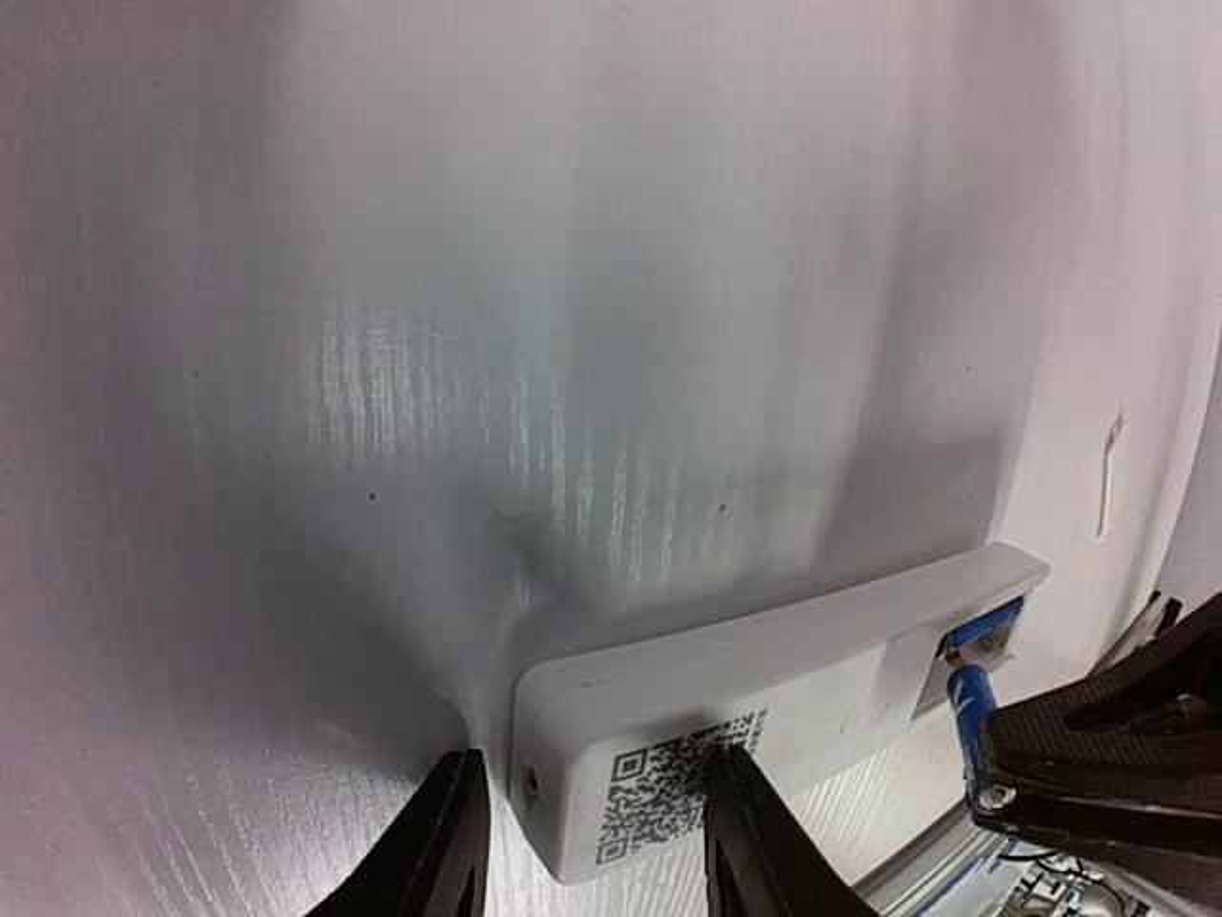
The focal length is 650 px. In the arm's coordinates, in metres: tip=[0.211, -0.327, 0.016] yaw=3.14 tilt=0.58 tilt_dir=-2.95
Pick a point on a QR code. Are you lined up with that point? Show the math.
QR code: pixel (669, 774)
Where the gripper would land: (591, 783)
Error right in the picture ≈ 0.007 m
Error up in the picture ≈ 0.006 m
Picture right, in the arm's axes = (cos(yaw), sin(yaw)) = (cos(3.14), sin(3.14)) = (-1.000, 0.002)
Picture up, in the arm's axes = (-sin(yaw), cos(yaw)) = (-0.002, -1.000)
Move = error right · picture right + error up · picture up = 0.007 · (-1.000, 0.002) + 0.006 · (-0.002, -1.000) = (-0.007, -0.006) m
Target = tip + move = (0.211, -0.327) + (-0.007, -0.006) = (0.204, -0.333) m
Distance to move = √((-0.007)² + (-0.006)²) = 0.009 m
Lined up (within 0.02 m)? 0.009 < 0.02, so yes
